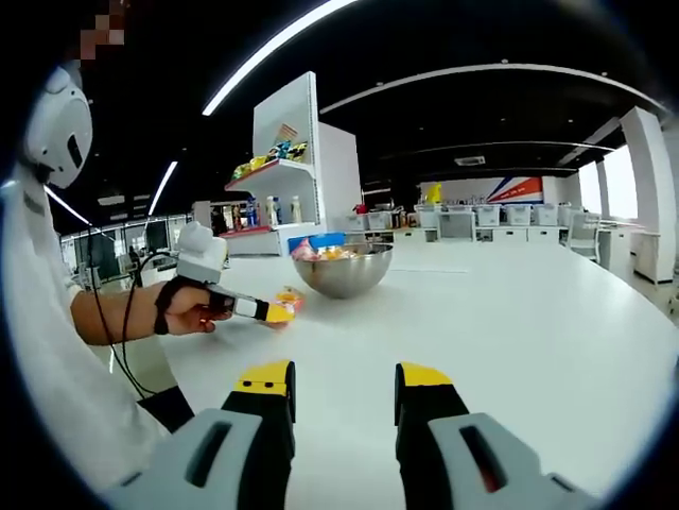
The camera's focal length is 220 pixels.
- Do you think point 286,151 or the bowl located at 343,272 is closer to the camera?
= bowl located at 343,272
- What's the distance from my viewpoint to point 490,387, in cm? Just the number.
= 14.1
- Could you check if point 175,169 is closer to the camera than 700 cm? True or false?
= True
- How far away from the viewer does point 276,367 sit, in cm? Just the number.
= 9.4
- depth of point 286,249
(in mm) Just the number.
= 1176
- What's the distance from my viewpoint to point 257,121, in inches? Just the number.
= 63.6
